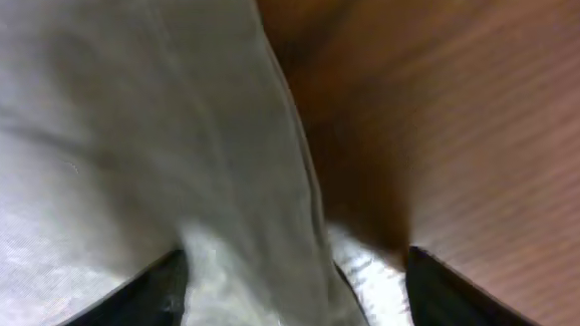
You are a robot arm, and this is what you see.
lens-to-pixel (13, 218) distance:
9.6cm
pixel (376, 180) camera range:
9.0cm
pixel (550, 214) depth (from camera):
9.3cm
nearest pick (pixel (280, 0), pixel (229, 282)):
Pixel (280, 0)
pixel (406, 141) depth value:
8.7cm
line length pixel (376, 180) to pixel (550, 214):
5.2cm
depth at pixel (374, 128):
8.6cm
